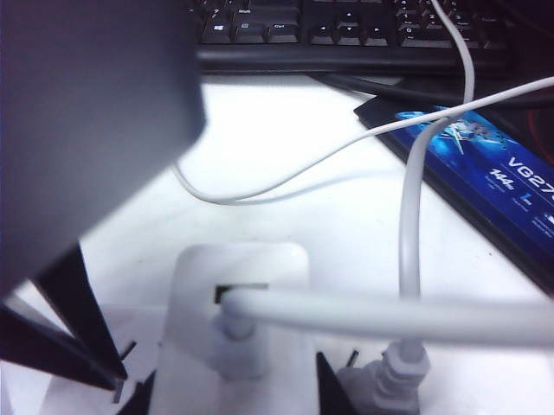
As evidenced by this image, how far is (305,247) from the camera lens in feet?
0.692

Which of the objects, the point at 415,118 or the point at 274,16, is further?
the point at 274,16

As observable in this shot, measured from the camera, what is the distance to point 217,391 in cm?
7.6

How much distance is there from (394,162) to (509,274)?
90 mm

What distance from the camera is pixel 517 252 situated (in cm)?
20.0

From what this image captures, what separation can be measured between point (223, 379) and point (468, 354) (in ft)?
0.469

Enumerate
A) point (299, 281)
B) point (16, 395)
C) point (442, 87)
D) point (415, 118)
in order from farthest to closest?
point (442, 87)
point (415, 118)
point (16, 395)
point (299, 281)

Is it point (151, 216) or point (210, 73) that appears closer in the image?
point (151, 216)

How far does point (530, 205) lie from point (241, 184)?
0.161m

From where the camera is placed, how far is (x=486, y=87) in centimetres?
27.1

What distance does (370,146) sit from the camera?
0.255 meters

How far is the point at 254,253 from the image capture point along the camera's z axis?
0.311ft

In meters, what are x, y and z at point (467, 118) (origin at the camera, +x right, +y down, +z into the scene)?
(0.119, -0.056, 0.253)

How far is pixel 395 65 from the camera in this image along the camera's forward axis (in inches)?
10.79

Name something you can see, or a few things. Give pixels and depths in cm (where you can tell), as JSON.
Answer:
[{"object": "charger", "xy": [238, 328], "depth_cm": 7.6}, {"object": "small white plug", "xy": [389, 380]}]

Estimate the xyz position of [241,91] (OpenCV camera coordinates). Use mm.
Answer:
(-29, -85, 290)

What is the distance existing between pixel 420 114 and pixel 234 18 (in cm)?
15.2

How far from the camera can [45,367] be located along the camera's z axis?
0.346 feet
